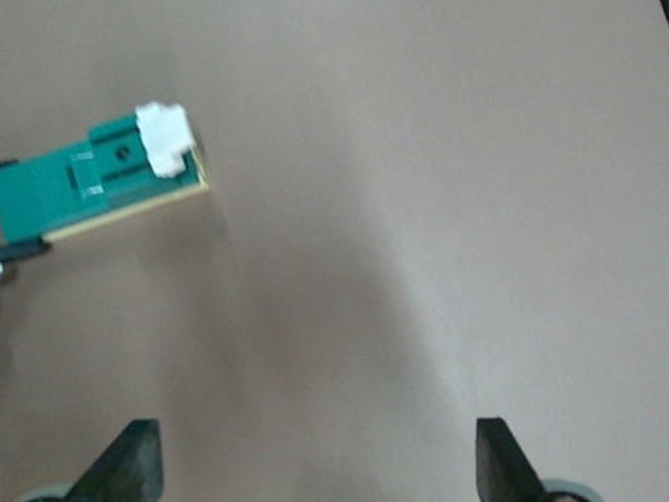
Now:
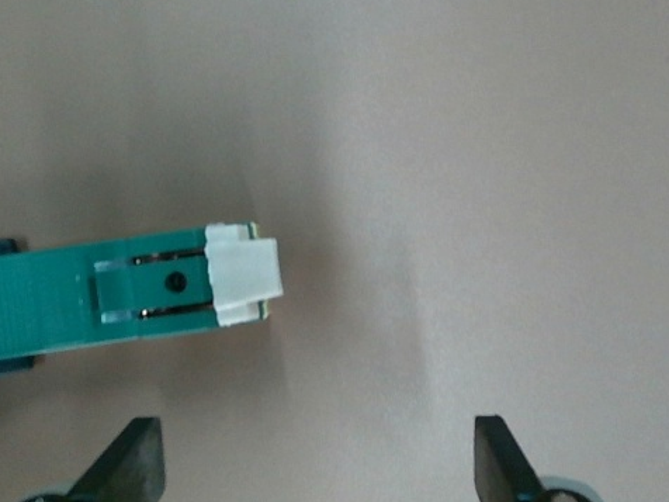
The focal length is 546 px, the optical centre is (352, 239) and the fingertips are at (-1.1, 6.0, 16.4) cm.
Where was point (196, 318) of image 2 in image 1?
[140, 174]
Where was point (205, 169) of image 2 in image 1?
[146, 89]
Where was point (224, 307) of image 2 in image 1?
[155, 159]
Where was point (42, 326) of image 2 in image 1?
[42, 209]
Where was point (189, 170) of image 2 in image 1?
[134, 92]
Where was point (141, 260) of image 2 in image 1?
[99, 143]
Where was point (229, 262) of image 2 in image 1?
[155, 129]
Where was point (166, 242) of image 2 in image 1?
[112, 126]
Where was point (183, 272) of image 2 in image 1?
[127, 145]
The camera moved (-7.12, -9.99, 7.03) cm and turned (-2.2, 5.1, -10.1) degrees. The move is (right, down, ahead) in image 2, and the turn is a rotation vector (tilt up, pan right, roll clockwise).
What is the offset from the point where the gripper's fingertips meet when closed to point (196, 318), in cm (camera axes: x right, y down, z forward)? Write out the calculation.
In image 1: (140, 174)
Lens distortion: small
Without the rotation = (140, 174) rotated by (2.2, -5.1, 10.1) degrees = (98, 107)
Disparity in y = 107 - 318 = -211 px
Pixels from centre = 107 - 239 = -132 px
Depth = (focal length * move down - pixels from centre * move ahead) / disparity = (546 * (-9.99) - (-132) * 7.03) / (-211) = (-5454.54 - (-927.96)) / (-211) = -4526.58 / (-211) = 21.5 cm
Right of the camera = (x - centre x) * depth / focal length = (196 - 352) * 21.5 / 546 = -6.1 cm
Down from the camera = (y - centre y) * depth / focal length = (318 - 239) * 21.5 / 546 = 3.1 cm
From the fingertips = (right, down, depth) - fingertips = (-6.1, 3.1, 21.5) - (-1.1, 6.0, 16.4) = (-5.0, -2.9, 5.1) cm
Is that point where the fingertips would close? no
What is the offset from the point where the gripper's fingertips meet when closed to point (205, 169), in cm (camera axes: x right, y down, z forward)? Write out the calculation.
In image 1: (146, 89)
Lens distortion: small
Without the rotation = (146, 89) rotated by (2.2, -5.1, 10.1) degrees = (119, 20)
Disparity in y = 20 - 169 = -149 px
Pixels from centre = 20 - 239 = -219 px
Depth = (focal length * move down - pixels from centre * move ahead) / disparity = (546 * (-9.99) - (-219) * 7.03) / (-149) = (-5454.54 - (-1539.57)) / (-149) = -3914.97 / (-149) = 26.3 cm
Right of the camera = (x - centre x) * depth / focal length = (205 - 352) * 26.3 / 546 = -7.1 cm
Down from the camera = (y - centre y) * depth / focal length = (169 - 239) * 26.3 / 546 = -3.4 cm
From the fingertips = (right, down, depth) - fingertips = (-7.1, -3.4, 26.3) - (-1.1, 6.0, 16.4) = (-6.0, -9.4, 9.9) cm
Is that point where the fingertips would close? no
